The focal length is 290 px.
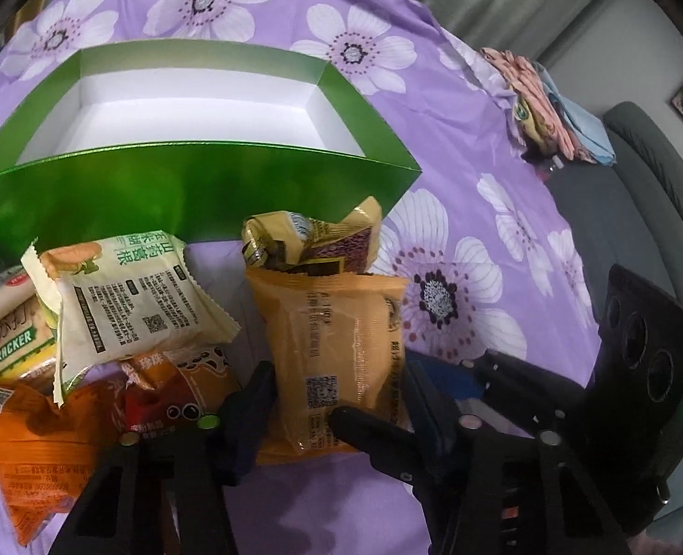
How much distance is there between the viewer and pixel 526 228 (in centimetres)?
46.1

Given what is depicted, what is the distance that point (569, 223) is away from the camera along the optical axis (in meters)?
0.562

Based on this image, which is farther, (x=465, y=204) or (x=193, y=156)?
(x=465, y=204)

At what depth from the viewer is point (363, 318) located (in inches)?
4.42

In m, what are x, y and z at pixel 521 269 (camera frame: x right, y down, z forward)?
(0.245, -0.014, 0.333)

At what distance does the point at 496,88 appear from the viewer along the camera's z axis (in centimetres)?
49.7

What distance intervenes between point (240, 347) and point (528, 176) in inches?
32.08

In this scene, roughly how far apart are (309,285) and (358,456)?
94mm

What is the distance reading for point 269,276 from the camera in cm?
10.7

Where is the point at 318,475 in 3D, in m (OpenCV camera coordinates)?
(-0.011, 0.096, 0.114)

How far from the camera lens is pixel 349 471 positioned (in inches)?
4.74

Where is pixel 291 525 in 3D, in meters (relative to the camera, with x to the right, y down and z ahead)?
(-0.023, 0.115, 0.094)

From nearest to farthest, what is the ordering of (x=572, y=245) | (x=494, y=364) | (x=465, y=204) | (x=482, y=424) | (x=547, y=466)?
(x=547, y=466) < (x=482, y=424) < (x=494, y=364) < (x=465, y=204) < (x=572, y=245)

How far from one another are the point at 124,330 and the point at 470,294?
0.254 m

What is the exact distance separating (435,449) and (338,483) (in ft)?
0.256

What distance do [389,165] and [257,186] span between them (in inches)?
2.89

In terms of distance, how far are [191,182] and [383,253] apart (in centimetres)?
14.4

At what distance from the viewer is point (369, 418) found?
96 mm

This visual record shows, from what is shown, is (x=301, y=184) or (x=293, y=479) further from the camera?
(x=301, y=184)

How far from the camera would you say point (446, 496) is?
2.39 inches

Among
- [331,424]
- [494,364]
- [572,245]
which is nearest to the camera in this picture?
[331,424]

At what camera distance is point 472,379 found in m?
0.132

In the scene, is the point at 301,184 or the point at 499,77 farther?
the point at 499,77
